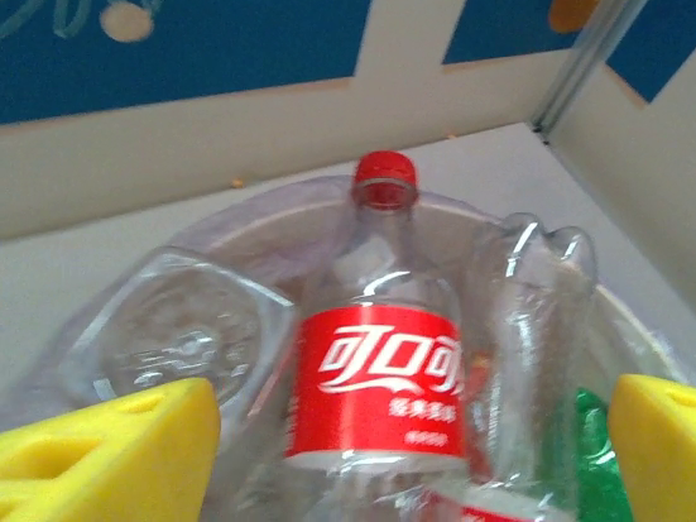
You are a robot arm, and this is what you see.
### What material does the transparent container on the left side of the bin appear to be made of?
Clear plastic

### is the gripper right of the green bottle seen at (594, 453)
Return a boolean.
false

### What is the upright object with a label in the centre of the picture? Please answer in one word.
Bottle

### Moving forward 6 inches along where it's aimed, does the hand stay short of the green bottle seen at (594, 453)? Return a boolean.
false

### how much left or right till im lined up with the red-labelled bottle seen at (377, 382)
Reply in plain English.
Should be 0.4 inches left.

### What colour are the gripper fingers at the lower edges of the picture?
The gripper fingers are yellow.

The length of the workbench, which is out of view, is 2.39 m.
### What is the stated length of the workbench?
The stated length of the workbench is 2.39 m.

